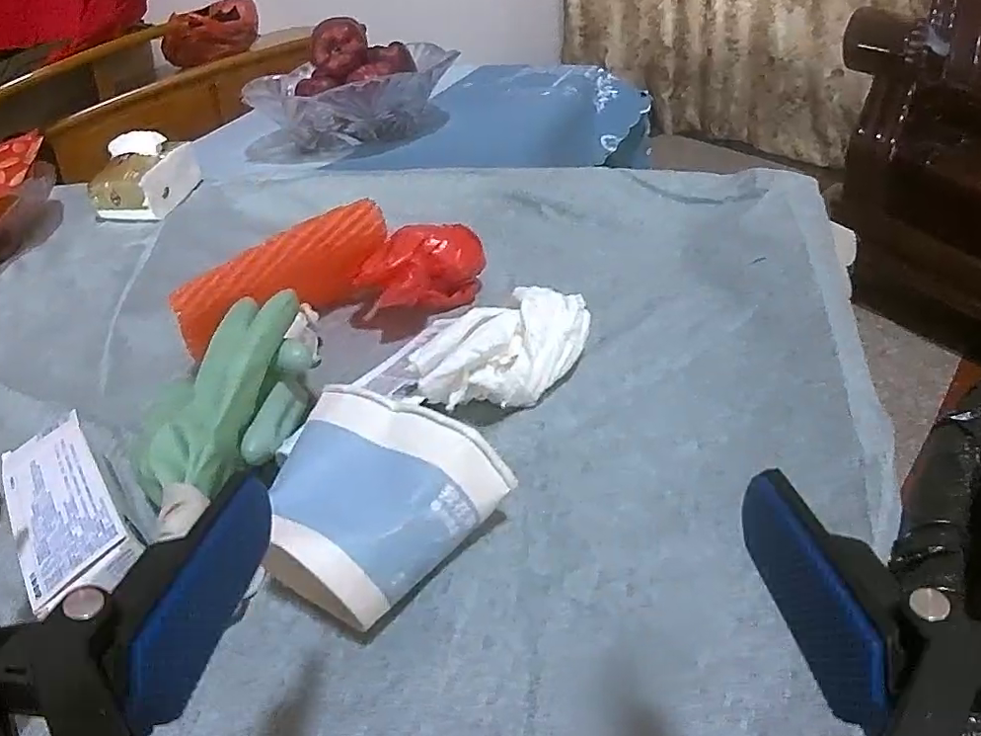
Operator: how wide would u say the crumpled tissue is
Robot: 1.9 inches
